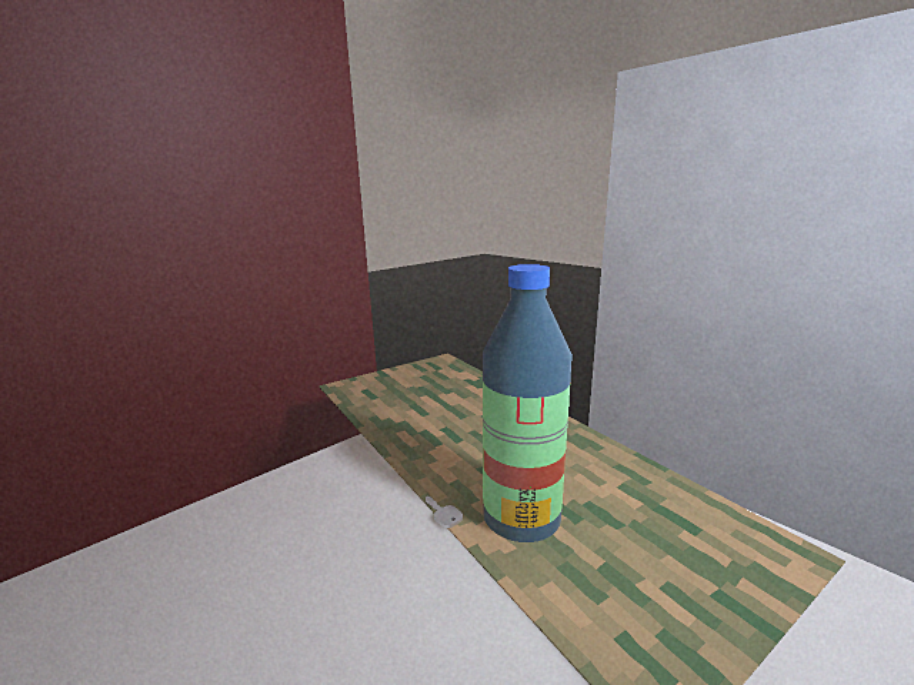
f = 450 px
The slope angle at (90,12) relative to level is 90 degrees.
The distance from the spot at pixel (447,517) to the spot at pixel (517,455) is 10.1 centimetres.
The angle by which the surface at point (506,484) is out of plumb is 0 degrees.
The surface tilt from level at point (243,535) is 0 degrees.
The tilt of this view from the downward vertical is 71 degrees.
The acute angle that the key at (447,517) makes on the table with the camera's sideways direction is 51 degrees.
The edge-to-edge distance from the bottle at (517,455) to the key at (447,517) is 1.9 centimetres.
